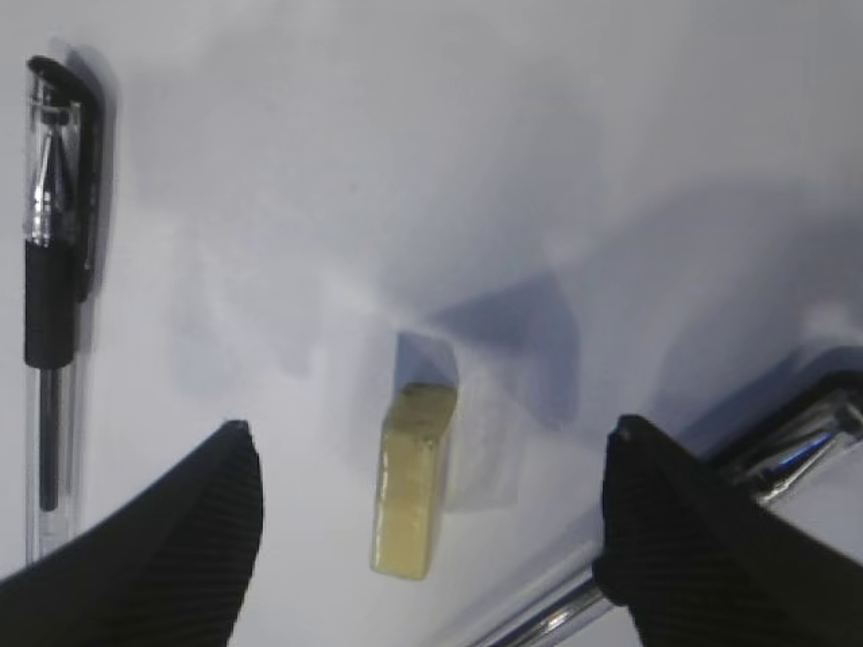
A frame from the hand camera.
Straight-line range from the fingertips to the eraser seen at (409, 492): 0.013 m.
